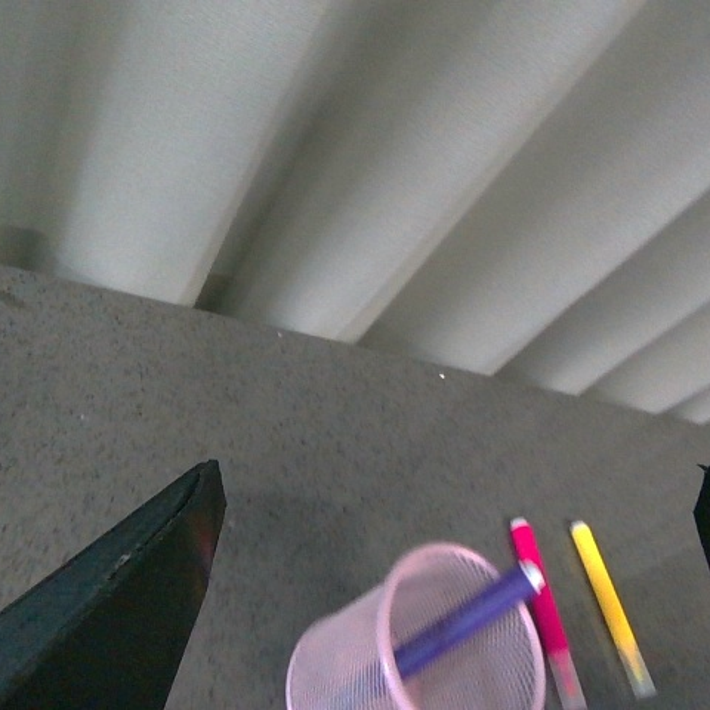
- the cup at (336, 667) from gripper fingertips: 0.20 m
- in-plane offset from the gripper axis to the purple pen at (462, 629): right 0.02 m; down 0.18 m
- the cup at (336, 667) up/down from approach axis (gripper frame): down 0.18 m
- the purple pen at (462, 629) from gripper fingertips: 0.20 m
